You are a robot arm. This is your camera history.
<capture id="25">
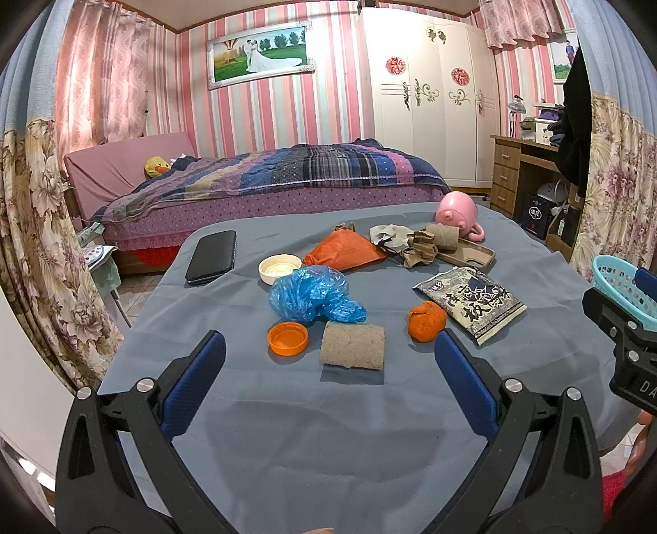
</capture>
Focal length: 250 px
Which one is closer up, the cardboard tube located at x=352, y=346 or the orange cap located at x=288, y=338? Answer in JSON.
{"value": "cardboard tube"}

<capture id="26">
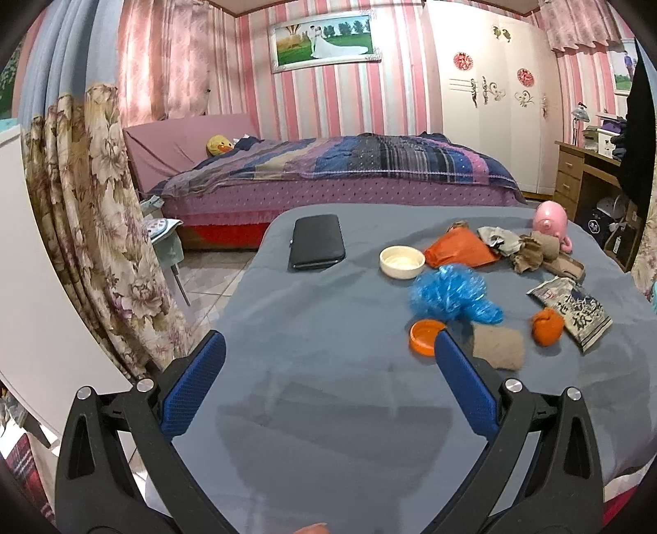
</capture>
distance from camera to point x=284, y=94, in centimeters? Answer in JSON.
{"value_cm": 261.3}

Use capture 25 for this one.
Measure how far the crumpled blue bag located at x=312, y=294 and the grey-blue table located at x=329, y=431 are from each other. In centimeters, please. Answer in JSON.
{"value_cm": 13.2}

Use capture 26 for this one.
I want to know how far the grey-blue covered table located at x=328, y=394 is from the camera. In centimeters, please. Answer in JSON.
{"value_cm": 18.9}

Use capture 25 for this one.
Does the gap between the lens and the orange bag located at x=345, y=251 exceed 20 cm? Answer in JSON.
{"value": true}

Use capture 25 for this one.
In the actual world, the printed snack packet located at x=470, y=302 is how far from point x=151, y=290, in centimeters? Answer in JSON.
{"value_cm": 158.9}

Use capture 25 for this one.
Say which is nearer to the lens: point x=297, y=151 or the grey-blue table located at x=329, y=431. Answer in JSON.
{"value": "grey-blue table located at x=329, y=431"}

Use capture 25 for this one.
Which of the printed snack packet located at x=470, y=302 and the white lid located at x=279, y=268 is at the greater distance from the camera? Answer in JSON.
{"value": "white lid"}

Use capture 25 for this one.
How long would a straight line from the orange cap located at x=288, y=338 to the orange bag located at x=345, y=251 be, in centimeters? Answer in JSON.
{"value_cm": 15.5}

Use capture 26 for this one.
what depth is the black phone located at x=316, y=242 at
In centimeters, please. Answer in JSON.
{"value_cm": 39.2}

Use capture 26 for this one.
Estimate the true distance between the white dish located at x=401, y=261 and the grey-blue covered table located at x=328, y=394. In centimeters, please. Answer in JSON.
{"value_cm": 20.6}

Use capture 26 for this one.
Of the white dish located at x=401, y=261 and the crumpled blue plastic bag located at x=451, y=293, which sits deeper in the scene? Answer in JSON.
{"value": "white dish"}

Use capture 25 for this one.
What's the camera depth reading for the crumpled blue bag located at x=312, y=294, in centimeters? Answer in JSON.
{"value_cm": 25.0}

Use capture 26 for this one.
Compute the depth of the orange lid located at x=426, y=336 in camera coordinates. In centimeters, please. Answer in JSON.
{"value_cm": 22.4}

